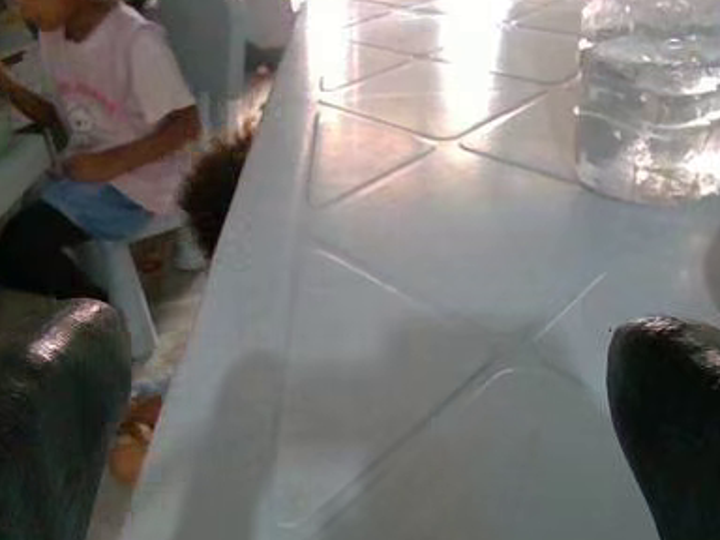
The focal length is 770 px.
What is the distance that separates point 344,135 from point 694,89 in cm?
16.5

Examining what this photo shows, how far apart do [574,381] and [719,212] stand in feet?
0.404

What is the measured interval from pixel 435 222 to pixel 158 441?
0.143 metres

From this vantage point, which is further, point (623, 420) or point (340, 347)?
point (340, 347)

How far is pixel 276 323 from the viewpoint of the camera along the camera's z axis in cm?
23.2

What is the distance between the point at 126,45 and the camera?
3.600 ft

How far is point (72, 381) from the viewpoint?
8.1 cm

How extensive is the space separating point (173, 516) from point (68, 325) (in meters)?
0.089

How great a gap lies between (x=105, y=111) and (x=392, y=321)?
1.018m

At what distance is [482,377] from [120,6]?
106.1 cm

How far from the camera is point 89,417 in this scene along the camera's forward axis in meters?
0.087

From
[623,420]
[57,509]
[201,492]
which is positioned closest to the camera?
[57,509]

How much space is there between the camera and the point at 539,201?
30.3cm

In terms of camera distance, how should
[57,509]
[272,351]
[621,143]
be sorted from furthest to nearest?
[621,143], [272,351], [57,509]

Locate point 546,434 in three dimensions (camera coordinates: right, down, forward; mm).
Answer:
(45, 40, 186)

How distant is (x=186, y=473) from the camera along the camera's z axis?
17.7 cm

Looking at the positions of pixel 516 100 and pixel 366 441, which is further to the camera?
pixel 516 100

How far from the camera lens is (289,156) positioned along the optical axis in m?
0.359

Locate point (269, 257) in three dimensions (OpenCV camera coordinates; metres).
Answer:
(-0.033, -0.004, 0.271)

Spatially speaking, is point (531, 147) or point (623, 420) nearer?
point (623, 420)

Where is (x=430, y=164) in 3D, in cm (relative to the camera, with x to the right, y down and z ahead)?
(3.0, -4.7, 34.1)

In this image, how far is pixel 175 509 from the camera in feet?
0.550

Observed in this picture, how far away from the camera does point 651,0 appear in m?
0.257
